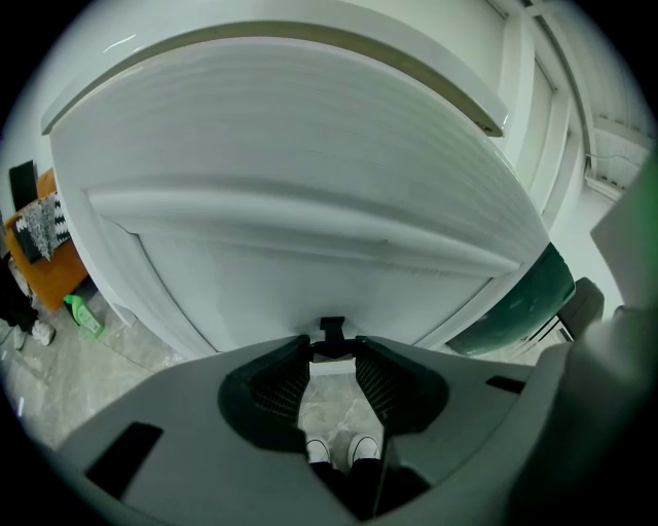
> How far away from the viewer does pixel [325, 402] sit? Report lengths in cm.
Estimated at 40 cm.
> Kindly provide the distance between pixel [317, 378] and pixel [323, 385]. Report lengths in cm.
3 cm or so.
> From the viewpoint of this shot, is pixel [359, 393] under 20 cm away?
no
